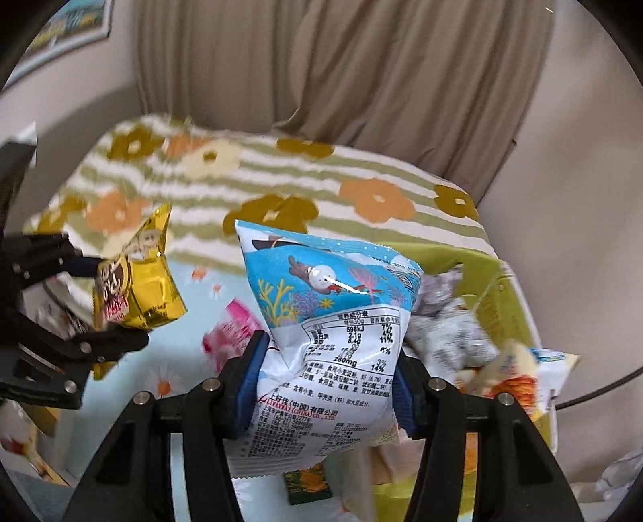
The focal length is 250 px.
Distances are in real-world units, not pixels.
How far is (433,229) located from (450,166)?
0.665 metres

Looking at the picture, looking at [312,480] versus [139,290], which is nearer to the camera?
[139,290]

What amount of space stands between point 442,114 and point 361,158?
0.523 metres

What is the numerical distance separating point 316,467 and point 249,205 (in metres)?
0.727

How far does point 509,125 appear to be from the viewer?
785mm

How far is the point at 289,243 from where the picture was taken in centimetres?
9.5

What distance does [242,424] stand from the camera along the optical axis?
0.066m

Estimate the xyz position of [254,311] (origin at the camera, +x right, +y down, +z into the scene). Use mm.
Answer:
(-97, 54, 343)

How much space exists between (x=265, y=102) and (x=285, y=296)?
4.492 feet

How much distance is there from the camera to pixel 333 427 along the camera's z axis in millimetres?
79

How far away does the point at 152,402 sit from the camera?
0.059 metres

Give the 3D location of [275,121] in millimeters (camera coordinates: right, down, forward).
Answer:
(-261, -847, 1157)

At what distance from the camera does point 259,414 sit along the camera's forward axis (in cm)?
7.6

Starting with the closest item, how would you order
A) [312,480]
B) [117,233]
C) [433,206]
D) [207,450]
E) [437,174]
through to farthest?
[207,450] → [312,480] → [117,233] → [433,206] → [437,174]

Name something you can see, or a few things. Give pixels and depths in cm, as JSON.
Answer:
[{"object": "blue-white packet", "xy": [333, 321], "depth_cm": 9.0}, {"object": "green box", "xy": [498, 273], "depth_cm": 31.0}]

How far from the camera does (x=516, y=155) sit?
82.0cm

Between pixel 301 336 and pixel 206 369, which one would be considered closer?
pixel 301 336

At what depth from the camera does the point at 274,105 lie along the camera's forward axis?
3.539 ft
